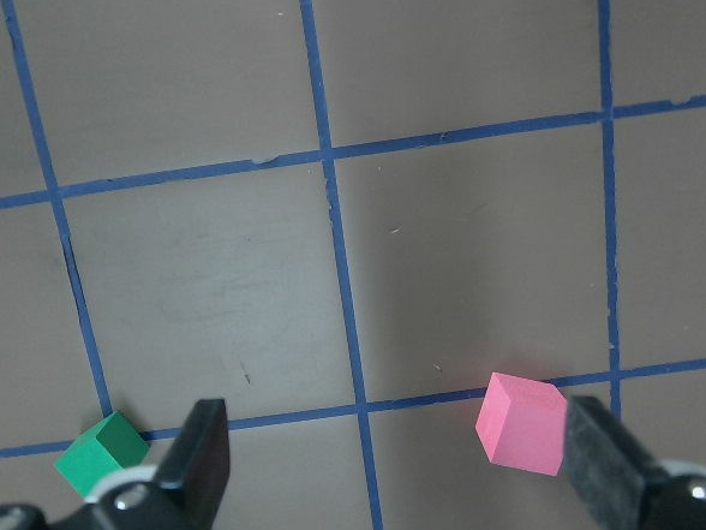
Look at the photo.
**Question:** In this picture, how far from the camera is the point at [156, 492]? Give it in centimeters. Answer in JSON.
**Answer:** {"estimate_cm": 10.2}

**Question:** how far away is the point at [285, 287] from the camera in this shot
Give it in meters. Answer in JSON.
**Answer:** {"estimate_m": 0.499}

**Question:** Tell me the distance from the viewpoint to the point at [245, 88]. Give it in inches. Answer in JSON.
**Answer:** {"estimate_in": 18.2}

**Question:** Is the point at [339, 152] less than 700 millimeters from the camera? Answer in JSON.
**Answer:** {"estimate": true}

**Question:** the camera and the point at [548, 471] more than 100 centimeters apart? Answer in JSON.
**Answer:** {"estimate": false}

